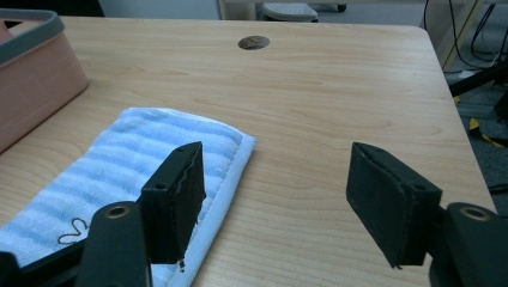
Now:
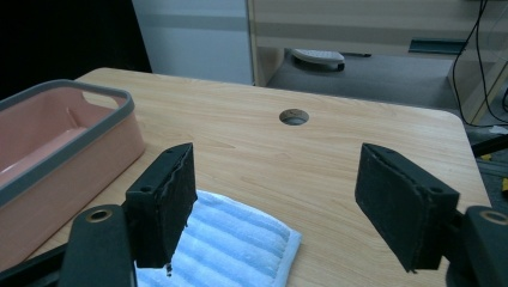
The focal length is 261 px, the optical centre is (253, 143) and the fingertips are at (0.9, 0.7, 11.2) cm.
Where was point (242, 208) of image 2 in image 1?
[190, 118]
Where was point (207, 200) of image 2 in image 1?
[151, 114]
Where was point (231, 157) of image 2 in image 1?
[185, 82]
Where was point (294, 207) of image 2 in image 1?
[250, 119]
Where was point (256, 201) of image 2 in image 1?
[209, 115]
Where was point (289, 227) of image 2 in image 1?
[241, 132]
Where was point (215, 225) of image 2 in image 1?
[160, 138]
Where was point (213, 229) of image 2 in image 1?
[159, 142]
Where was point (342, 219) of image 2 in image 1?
[302, 125]
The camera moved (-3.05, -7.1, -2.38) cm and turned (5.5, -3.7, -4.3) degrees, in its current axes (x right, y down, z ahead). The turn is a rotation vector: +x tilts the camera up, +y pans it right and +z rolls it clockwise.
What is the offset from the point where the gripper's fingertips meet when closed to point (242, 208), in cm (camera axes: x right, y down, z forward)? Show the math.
Same point in image 1: (190, 118)
Lens distortion: small
With the camera's turn undone = (190, 118) rotated by (-5.5, 3.7, 4.3) degrees = (209, 139)
Disparity in y = 139 - 208 = -69 px
Pixels from centre = 139 - 143 = -4 px
Depth = (focal length * move down - pixels from centre * move ahead) / disparity = (261 * (-7.1) - (-4) * (-2.38)) / (-69) = (-1853.1 - 9.52) / (-69) = -1862.62 / (-69) = 27.0 cm
Right of the camera = (x - centre x) * depth / focal length = (242 - 253) * 27.0 / 261 = -1.1 cm
Down from the camera = (y - centre y) * depth / focal length = (208 - 143) * 27.0 / 261 = 6.7 cm
Offset = (right, down, depth) - fingertips = (-1.1, 6.7, 27.0) - (0.9, 0.7, 11.2) = (-2.0, 6.0, 15.8) cm
Is that point where the fingertips would close? no
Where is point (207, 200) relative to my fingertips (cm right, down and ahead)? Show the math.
Same point in image 1: (151, 114)
Lens distortion: small
With the camera's turn undone = (151, 114) rotated by (-5.5, 3.7, 4.3) degrees = (172, 133)
Disparity in y = 133 - 200 = -67 px
Pixels from centre = 133 - 143 = -10 px
Depth = (focal length * move down - pixels from centre * move ahead) / disparity = (261 * (-7.1) - (-10) * (-2.38)) / (-67) = (-1853.1 - 23.8) / (-67) = -1876.9 / (-67) = 28.0 cm
Right of the camera = (x - centre x) * depth / focal length = (207 - 253) * 28.0 / 261 = -4.9 cm
Down from the camera = (y - centre y) * depth / focal length = (200 - 143) * 28.0 / 261 = 6.1 cm
Offset = (right, down, depth) - fingertips = (-4.9, 6.1, 28.0) - (0.9, 0.7, 11.2) = (-5.8, 5.4, 16.8) cm
Is that point where the fingertips would close? no
